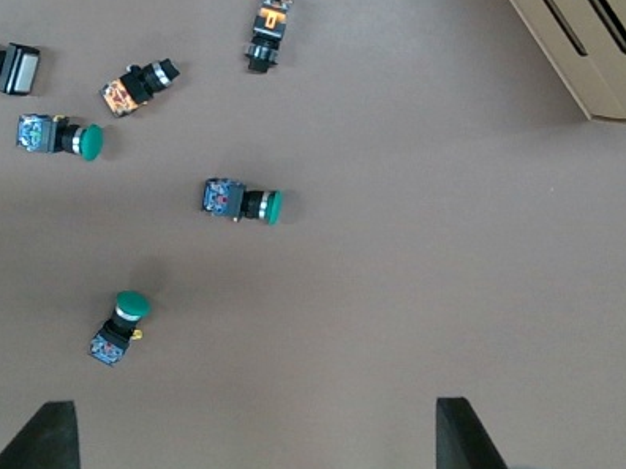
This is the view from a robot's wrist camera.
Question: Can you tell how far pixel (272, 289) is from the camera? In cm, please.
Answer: 68.0 cm

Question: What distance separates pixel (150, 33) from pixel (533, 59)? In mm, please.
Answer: 394 mm

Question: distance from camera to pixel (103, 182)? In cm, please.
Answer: 64.7 cm

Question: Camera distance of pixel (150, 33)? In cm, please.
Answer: 60.9 cm

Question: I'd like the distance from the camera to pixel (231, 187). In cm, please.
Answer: 62.6 cm

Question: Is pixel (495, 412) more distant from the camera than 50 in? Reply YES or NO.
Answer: NO

